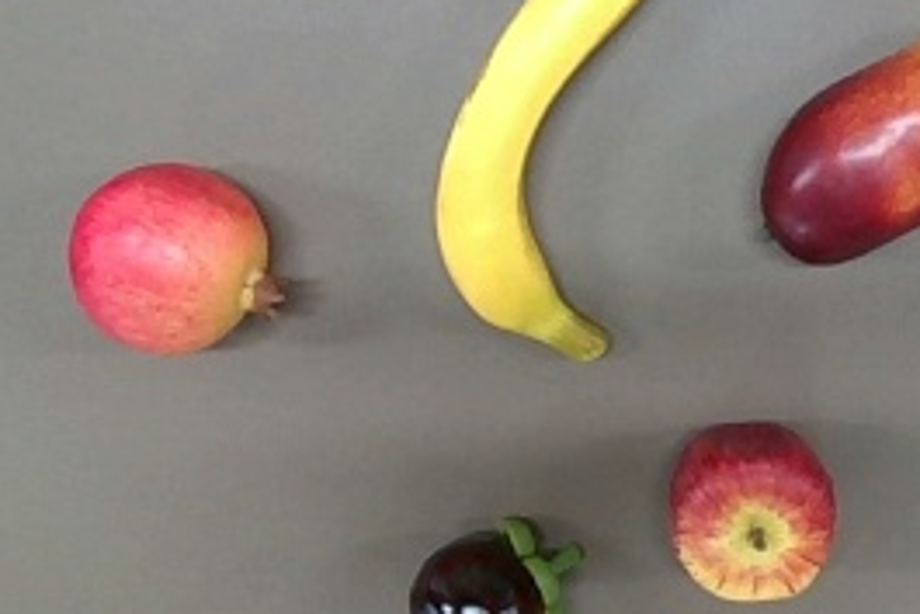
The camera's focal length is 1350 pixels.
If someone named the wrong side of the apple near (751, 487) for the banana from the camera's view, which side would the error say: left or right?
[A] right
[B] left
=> [A]
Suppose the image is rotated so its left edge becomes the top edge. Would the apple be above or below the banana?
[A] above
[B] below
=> [B]
